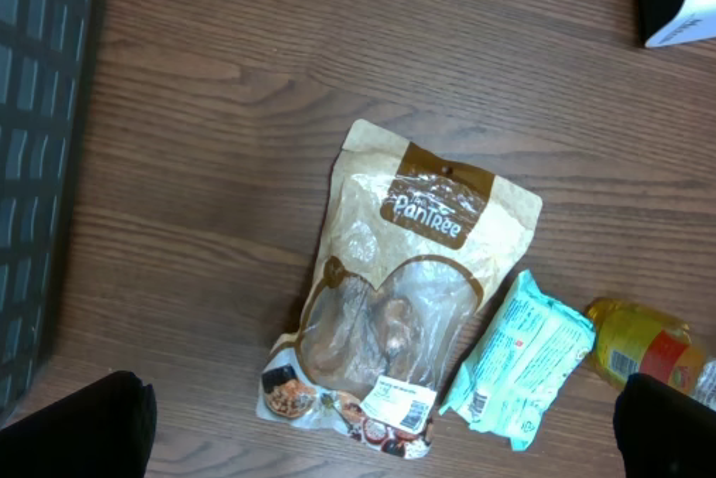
Looking at the teal packet located at (x=534, y=344), how wide is it? No need to be exact. Say it as you would aloud.
seven centimetres
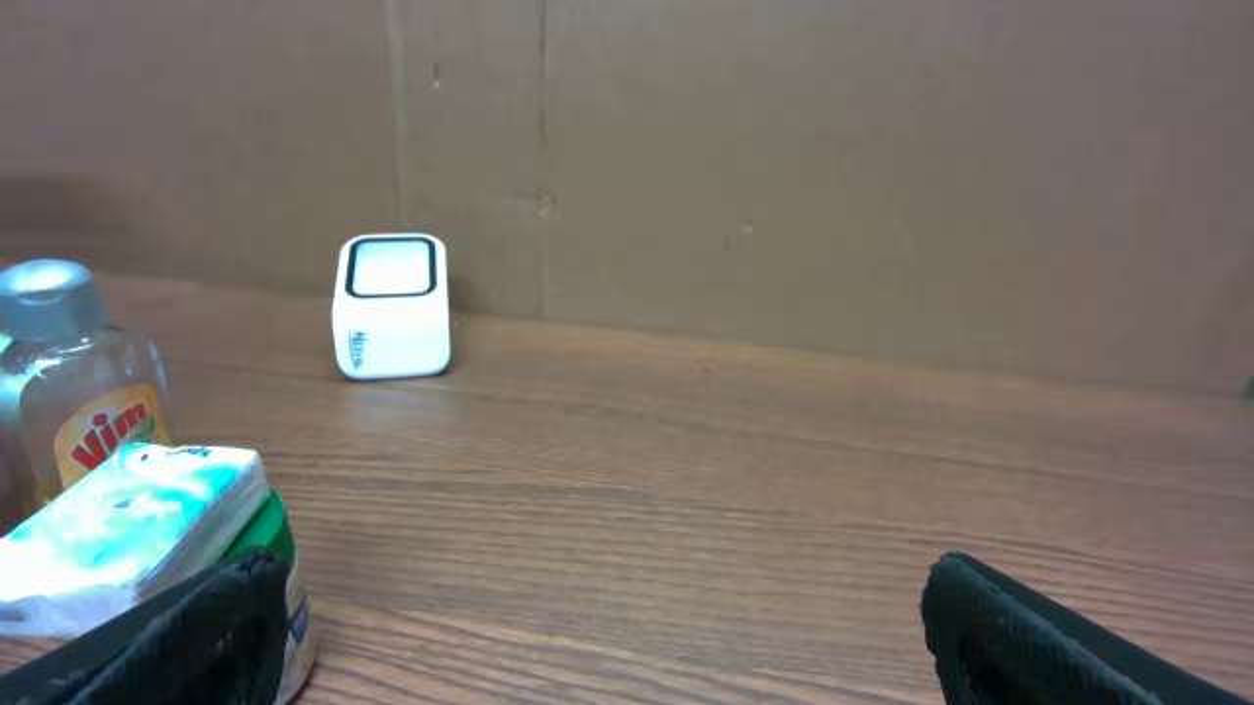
Looking at the white barcode scanner located at (x=388, y=304), how wide is it? No need to be exact. Say it as you would aloud.
nine centimetres
